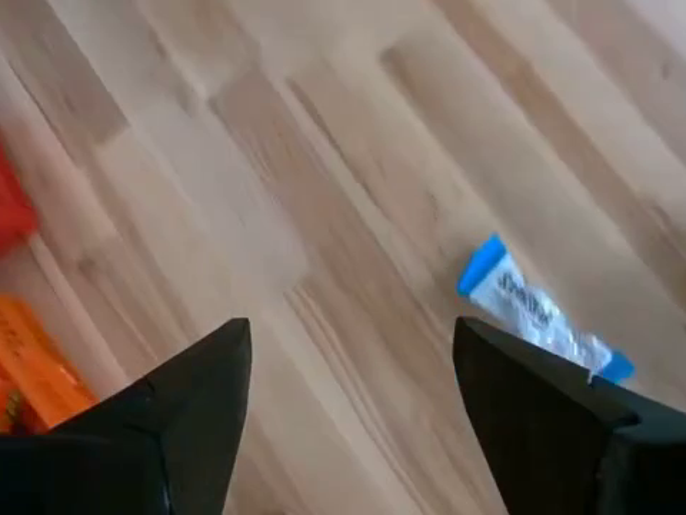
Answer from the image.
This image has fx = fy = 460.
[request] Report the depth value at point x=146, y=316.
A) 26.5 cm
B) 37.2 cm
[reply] A
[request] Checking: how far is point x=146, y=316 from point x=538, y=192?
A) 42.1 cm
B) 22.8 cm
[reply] B
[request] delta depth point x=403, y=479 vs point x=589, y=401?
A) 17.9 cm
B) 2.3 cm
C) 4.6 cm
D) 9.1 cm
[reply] A
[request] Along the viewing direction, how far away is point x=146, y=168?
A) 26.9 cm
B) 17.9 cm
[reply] A
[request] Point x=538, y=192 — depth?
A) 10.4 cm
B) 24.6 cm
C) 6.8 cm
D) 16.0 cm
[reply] B
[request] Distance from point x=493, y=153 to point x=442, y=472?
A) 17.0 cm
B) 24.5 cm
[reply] A
